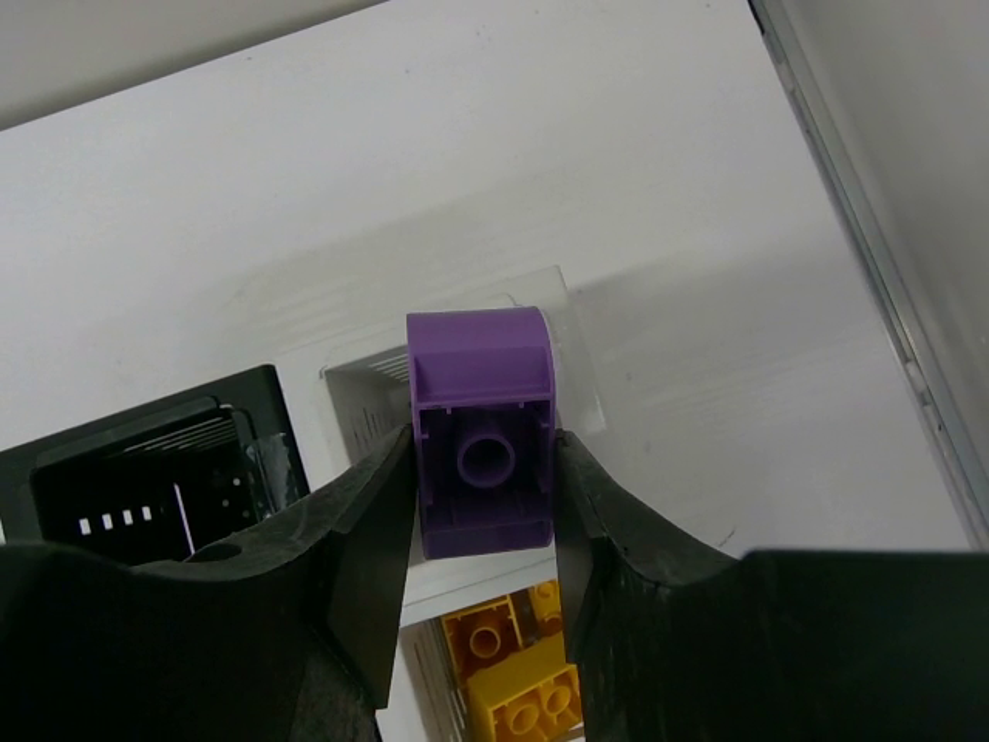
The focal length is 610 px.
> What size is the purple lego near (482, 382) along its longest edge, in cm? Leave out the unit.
5.9
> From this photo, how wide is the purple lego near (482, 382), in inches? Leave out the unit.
1.2
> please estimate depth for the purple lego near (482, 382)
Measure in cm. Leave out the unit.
13.7
